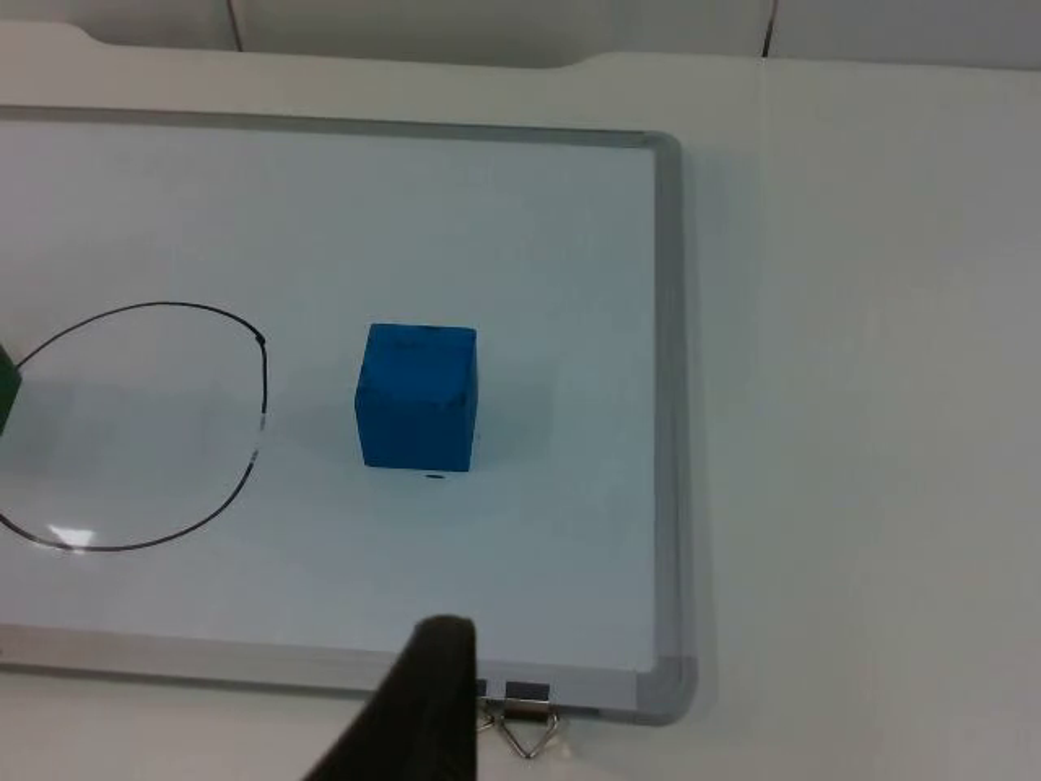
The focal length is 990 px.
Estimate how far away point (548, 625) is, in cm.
41.5
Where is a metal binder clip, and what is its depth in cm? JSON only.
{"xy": [521, 716], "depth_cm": 39.4}
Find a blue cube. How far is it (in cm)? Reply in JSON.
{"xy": [418, 396], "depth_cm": 43.1}
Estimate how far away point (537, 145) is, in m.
0.624
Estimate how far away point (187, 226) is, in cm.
58.3
